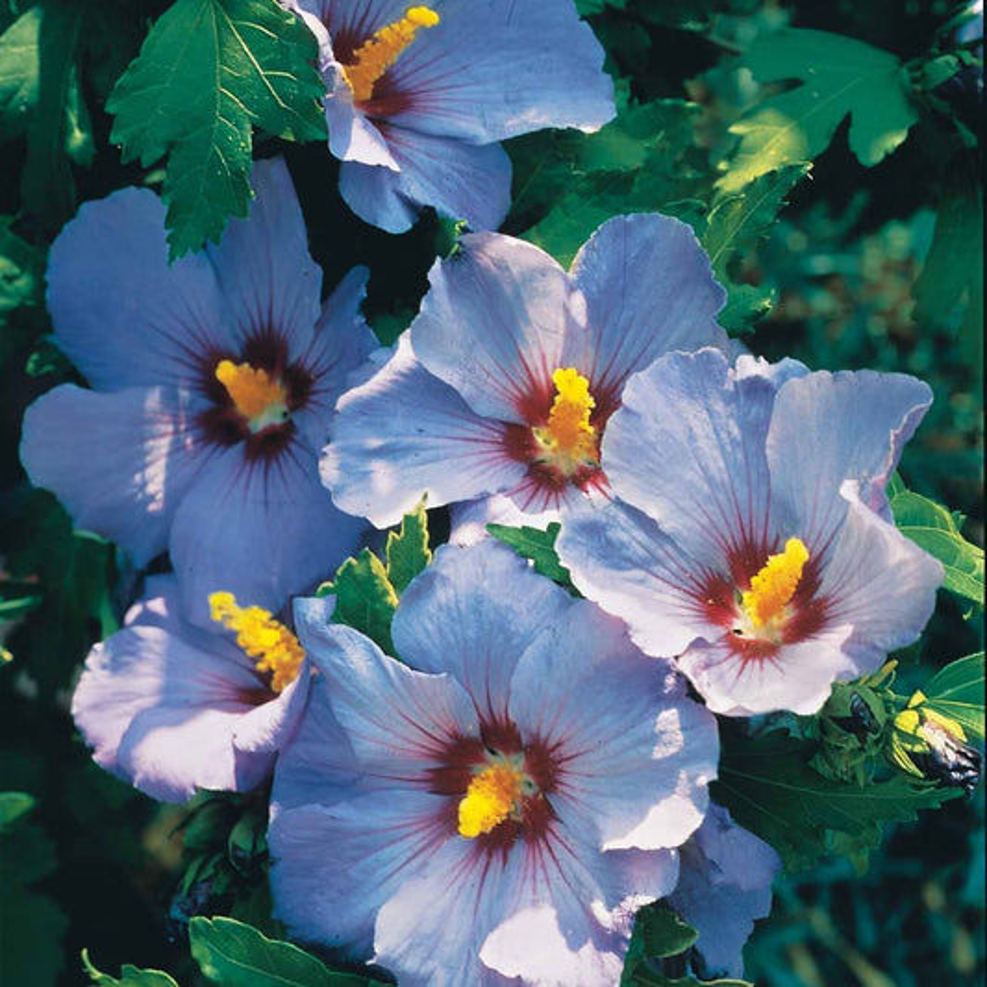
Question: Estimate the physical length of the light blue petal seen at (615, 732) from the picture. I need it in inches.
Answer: 2.0

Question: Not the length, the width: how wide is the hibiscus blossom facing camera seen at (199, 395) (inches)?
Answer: 3.7

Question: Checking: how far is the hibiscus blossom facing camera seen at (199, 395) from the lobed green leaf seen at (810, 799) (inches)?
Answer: 6.9

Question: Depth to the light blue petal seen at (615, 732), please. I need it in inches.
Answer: 15.9

